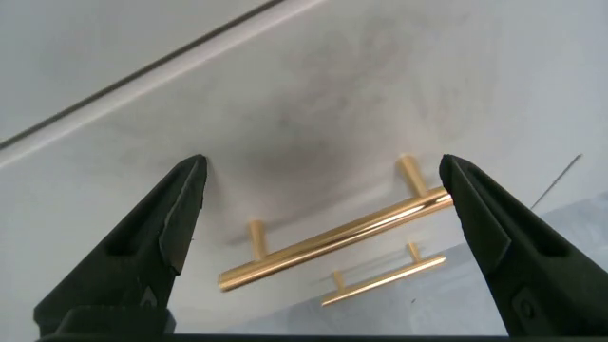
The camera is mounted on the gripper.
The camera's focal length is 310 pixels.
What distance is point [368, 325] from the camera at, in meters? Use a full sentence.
The distance from the camera to point [368, 325] is 0.540 meters.
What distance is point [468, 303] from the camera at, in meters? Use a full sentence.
The distance from the camera to point [468, 303] is 0.497 meters.
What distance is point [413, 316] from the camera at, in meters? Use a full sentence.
The distance from the camera to point [413, 316] is 0.519 meters.
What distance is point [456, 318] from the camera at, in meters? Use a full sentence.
The distance from the camera to point [456, 318] is 0.494 meters.
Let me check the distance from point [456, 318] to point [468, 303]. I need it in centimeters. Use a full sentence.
The segment joining point [456, 318] and point [468, 303] has a length of 3.2 centimeters.
